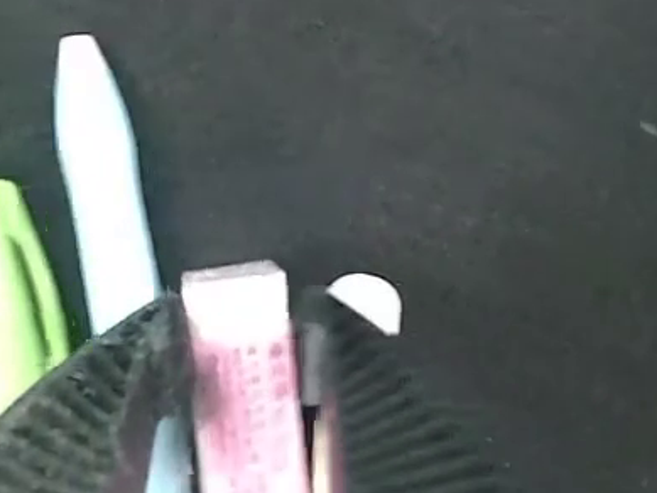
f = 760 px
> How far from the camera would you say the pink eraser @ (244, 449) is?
12.5 centimetres
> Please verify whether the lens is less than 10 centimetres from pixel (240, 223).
nope
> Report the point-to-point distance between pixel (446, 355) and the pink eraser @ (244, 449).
3.9 centimetres
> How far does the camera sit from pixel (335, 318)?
12.2 centimetres
